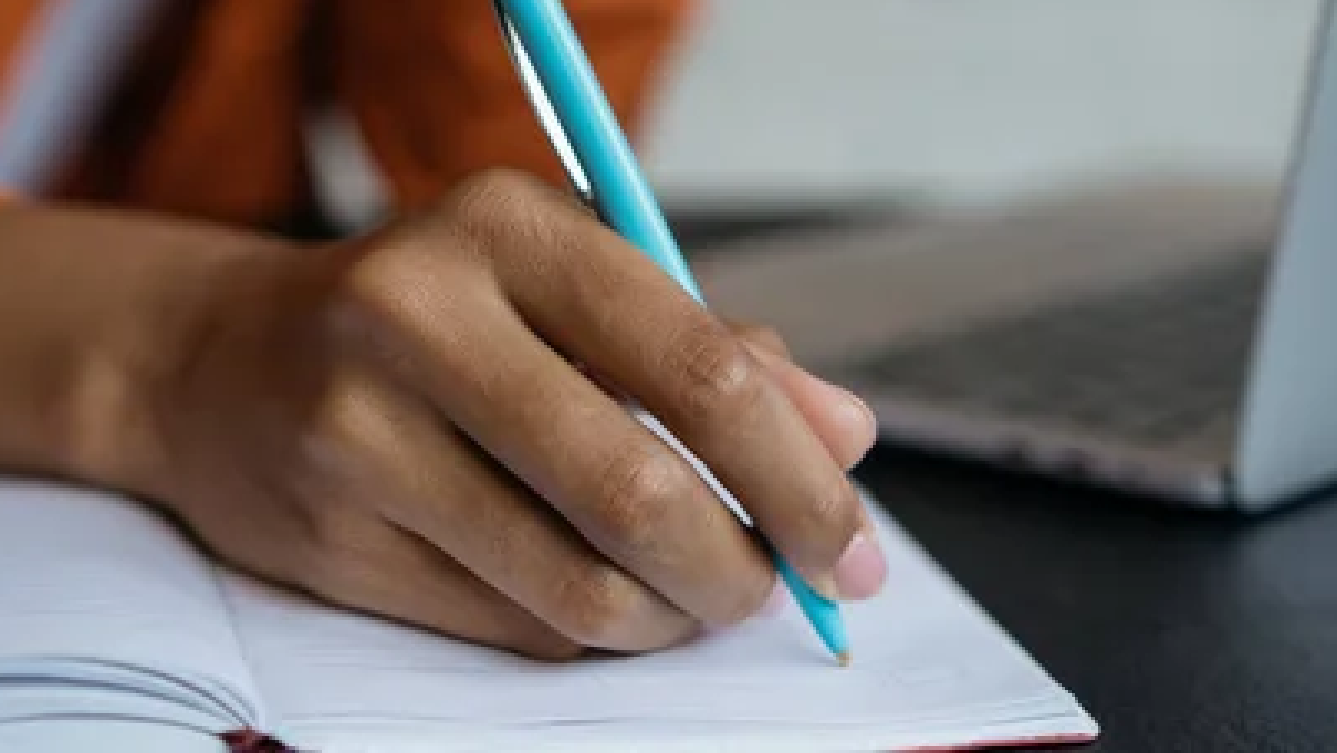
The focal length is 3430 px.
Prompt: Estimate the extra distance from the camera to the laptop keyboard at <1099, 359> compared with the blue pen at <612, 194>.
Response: 17 cm.

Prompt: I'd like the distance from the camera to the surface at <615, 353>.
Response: 57 cm.

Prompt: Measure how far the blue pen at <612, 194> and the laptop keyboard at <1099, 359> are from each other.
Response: 21 cm.

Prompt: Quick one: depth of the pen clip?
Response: 58 cm.

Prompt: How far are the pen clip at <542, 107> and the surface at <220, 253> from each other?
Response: 9 cm.

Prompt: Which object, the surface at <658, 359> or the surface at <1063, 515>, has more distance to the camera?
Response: The surface at <1063, 515>.

